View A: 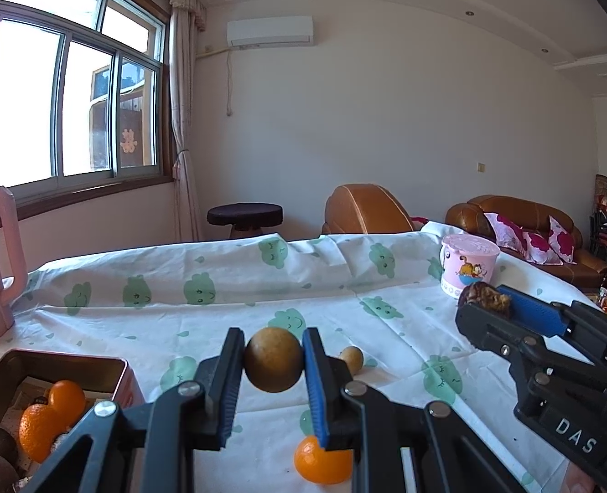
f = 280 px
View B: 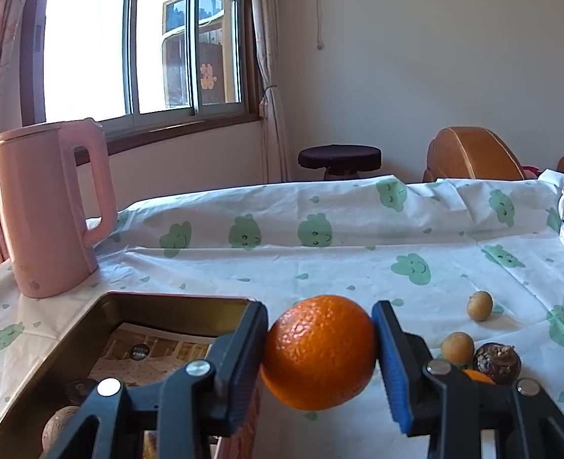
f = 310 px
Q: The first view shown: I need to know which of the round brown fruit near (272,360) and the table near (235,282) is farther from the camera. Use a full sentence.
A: Between the round brown fruit near (272,360) and the table near (235,282), the object deeper in the scene is the table.
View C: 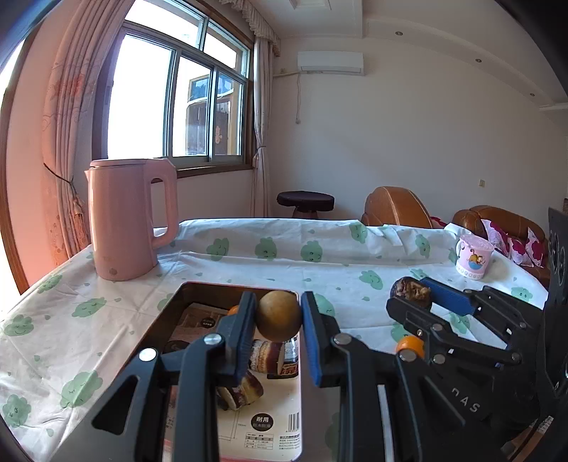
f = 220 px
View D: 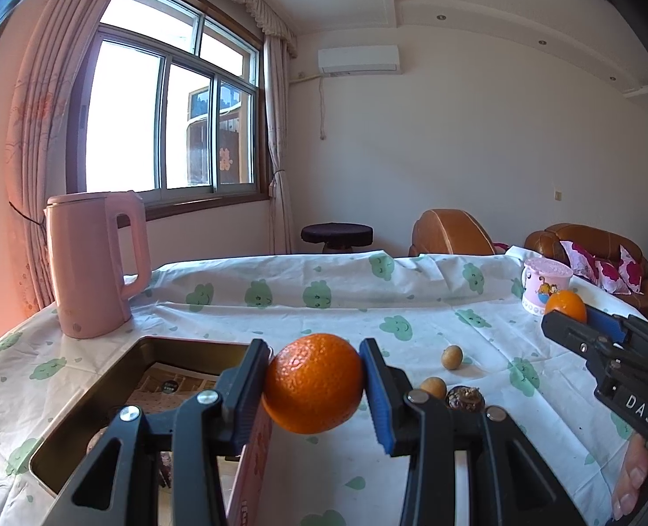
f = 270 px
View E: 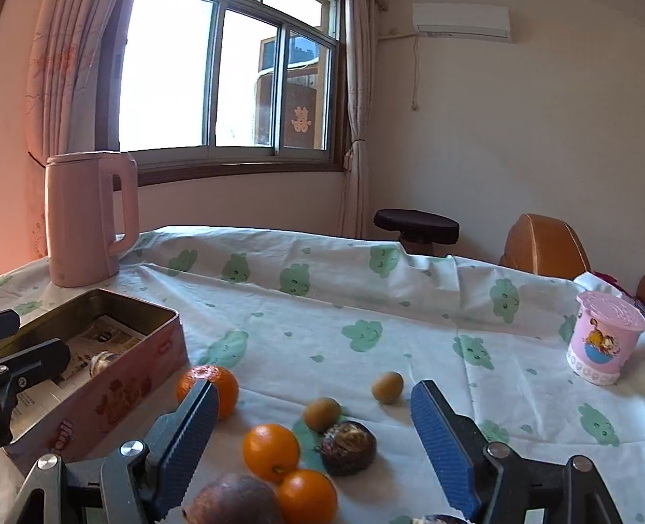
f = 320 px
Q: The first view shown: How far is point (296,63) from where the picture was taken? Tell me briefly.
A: Measured from the camera, point (296,63) is 216.6 centimetres away.
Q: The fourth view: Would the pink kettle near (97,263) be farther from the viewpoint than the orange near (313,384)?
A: Yes
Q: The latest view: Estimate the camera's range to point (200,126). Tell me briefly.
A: Point (200,126) has a depth from the camera of 142.7 centimetres.
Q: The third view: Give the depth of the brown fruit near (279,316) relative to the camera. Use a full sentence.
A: From the look of it, the brown fruit near (279,316) is 10.4 centimetres from the camera.
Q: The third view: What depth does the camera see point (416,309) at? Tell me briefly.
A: Point (416,309) appears at a camera distance of 11.8 centimetres.
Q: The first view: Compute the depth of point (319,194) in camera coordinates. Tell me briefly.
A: Looking through the camera, point (319,194) is about 250.3 centimetres away.
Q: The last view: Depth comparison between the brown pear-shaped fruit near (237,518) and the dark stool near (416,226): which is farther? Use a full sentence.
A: Between the brown pear-shaped fruit near (237,518) and the dark stool near (416,226), the greater distance from the camera belongs to the dark stool.
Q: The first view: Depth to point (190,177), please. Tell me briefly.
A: Along the camera's viewing axis, point (190,177) is 215.6 centimetres out.
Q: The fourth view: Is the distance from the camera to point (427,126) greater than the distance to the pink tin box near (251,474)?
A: Yes
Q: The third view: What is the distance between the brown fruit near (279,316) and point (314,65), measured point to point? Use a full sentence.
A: The 3D distance between the brown fruit near (279,316) and point (314,65) comes to 280.1 centimetres.
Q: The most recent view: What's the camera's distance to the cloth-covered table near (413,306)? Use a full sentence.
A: Relative to the camera, the cloth-covered table near (413,306) sits at a depth of 38.5 centimetres.
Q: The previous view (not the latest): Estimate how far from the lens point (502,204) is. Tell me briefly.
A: Point (502,204) has a depth from the camera of 215.7 centimetres.
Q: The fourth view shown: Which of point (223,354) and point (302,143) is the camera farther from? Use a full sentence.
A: Ranking point (223,354) and point (302,143) by depth, the farther comes out as point (302,143).
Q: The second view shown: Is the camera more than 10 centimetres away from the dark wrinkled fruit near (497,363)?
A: Yes
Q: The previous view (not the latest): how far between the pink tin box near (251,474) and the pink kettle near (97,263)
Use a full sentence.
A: Taking depth into account, the pink tin box near (251,474) and the pink kettle near (97,263) are 35.7 centimetres apart.
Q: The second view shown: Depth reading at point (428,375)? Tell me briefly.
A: The z-distance from the camera to point (428,375) is 6.9 centimetres.
